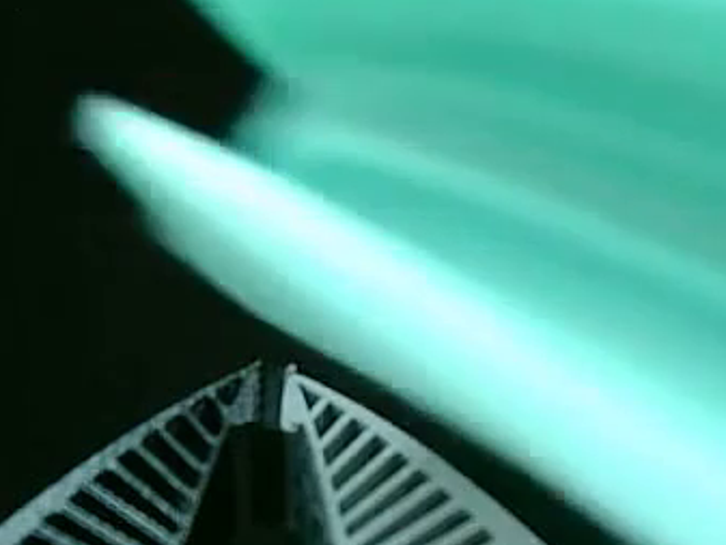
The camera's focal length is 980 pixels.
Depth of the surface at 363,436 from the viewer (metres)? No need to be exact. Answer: The surface at 363,436 sits about 0.12 m away.
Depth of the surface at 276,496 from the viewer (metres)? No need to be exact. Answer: 0.13 m, roughly.
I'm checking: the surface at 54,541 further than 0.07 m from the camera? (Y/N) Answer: Y
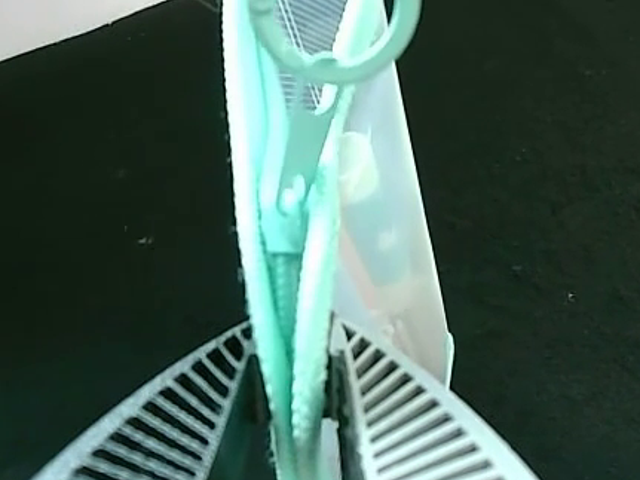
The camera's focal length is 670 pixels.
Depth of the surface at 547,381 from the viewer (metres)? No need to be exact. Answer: The surface at 547,381 sits about 0.29 m away.
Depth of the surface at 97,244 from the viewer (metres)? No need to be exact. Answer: 0.34 m, roughly.
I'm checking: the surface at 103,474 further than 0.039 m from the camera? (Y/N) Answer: Y
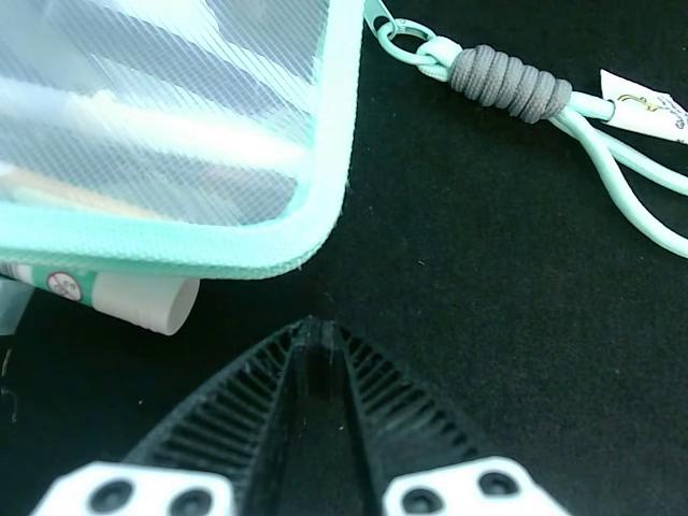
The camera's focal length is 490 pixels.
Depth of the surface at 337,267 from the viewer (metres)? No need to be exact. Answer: The surface at 337,267 sits about 0.19 m away.
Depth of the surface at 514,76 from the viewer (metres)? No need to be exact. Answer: 0.20 m, roughly.
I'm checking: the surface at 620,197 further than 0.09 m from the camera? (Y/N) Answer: Y
